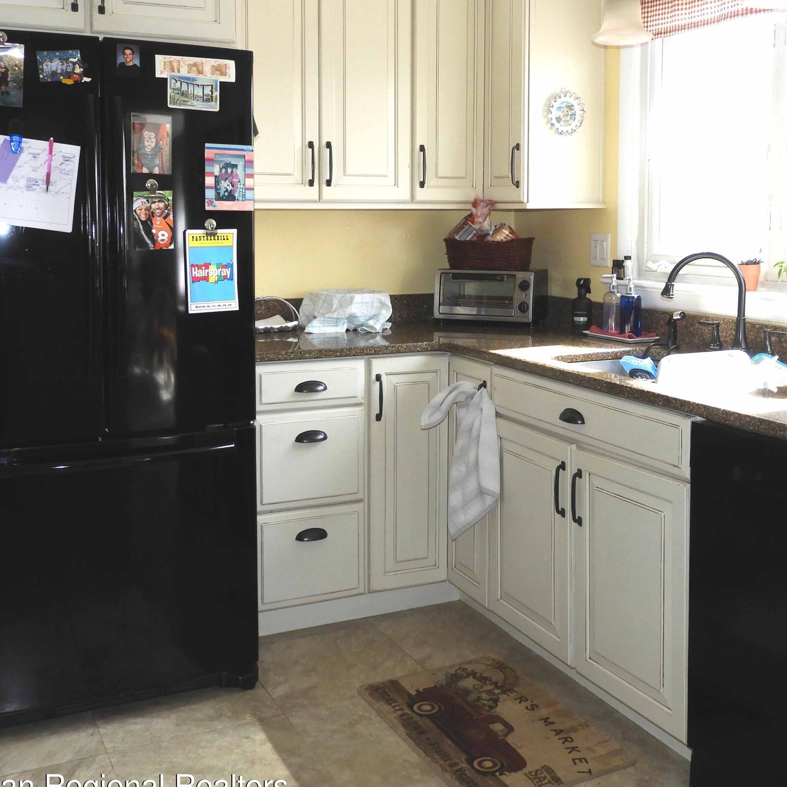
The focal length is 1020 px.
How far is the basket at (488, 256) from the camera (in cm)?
390.0
